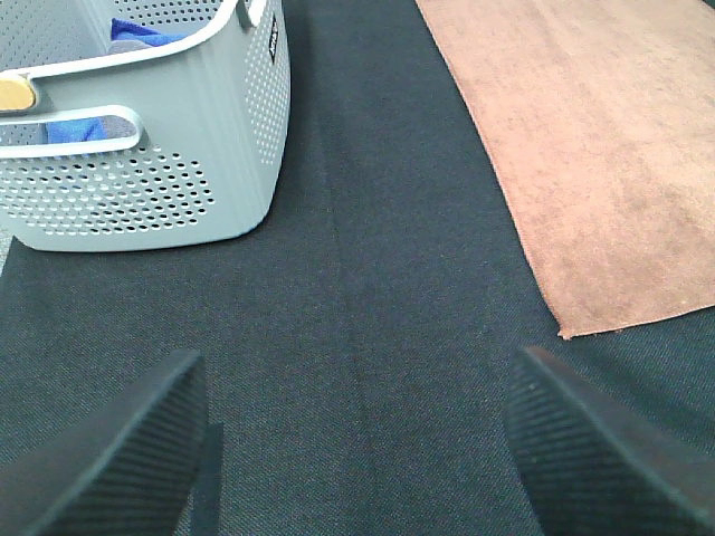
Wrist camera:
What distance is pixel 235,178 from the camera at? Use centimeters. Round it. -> around 42 centimeters
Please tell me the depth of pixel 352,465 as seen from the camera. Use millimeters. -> around 346 millimeters
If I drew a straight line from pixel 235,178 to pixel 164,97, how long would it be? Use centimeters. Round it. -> around 9 centimeters
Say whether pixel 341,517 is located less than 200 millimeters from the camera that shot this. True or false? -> false
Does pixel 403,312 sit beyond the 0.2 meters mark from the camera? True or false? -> true
